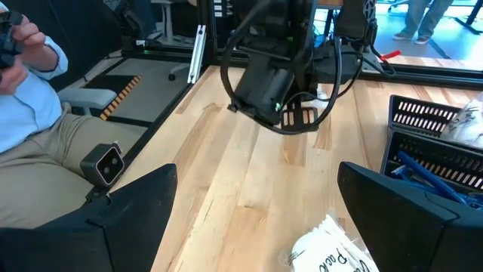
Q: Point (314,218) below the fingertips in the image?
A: Yes.
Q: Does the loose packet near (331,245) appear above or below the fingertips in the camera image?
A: In the camera image, the loose packet near (331,245) is below the fingertips.
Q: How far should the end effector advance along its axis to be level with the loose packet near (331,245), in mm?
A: That'd be 113 mm.
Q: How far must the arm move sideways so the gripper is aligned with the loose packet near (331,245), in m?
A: Approximately 0.089 m to the right.
